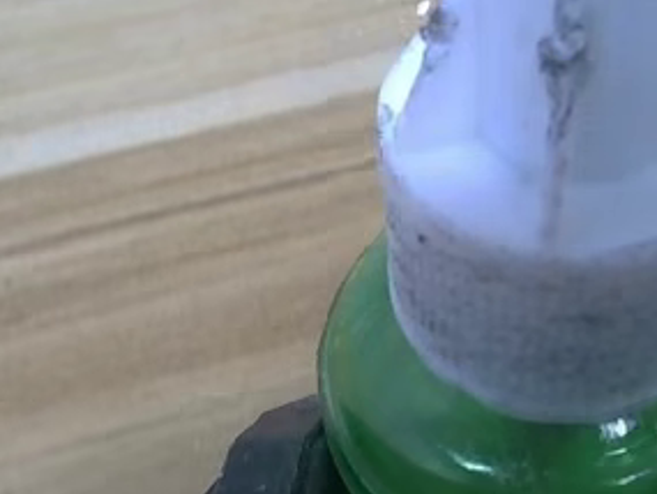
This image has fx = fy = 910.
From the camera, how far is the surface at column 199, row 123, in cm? 15.1 cm
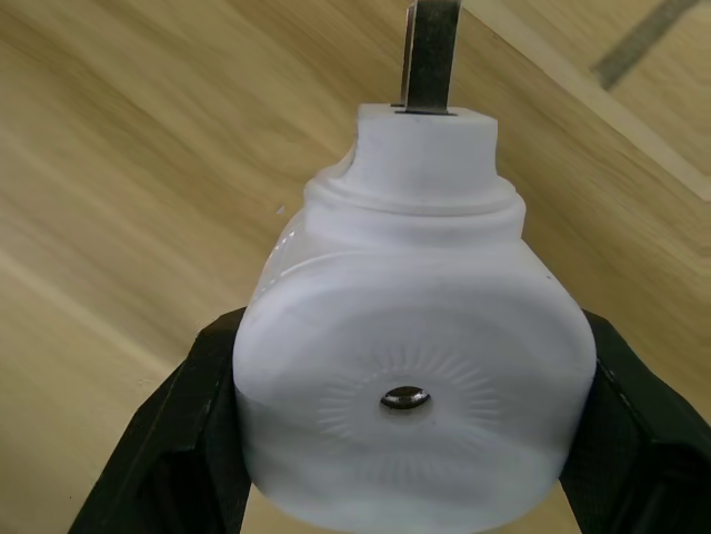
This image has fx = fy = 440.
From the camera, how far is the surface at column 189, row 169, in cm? 12.7 cm
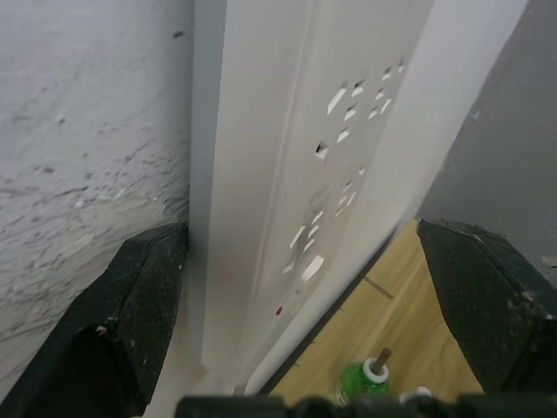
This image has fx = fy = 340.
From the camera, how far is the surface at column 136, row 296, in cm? 6.6 cm
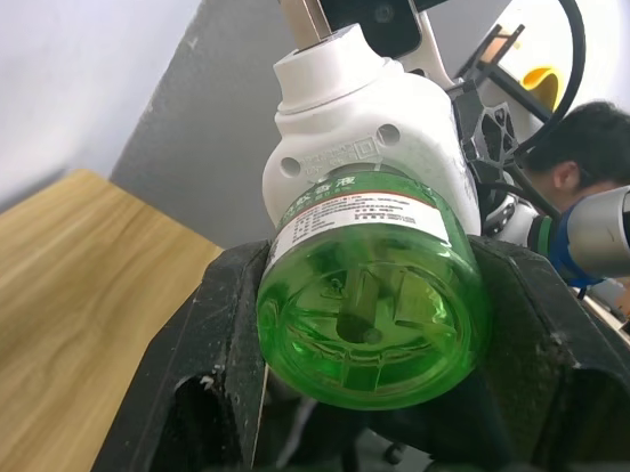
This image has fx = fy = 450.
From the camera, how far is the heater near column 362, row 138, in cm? 11.0 cm
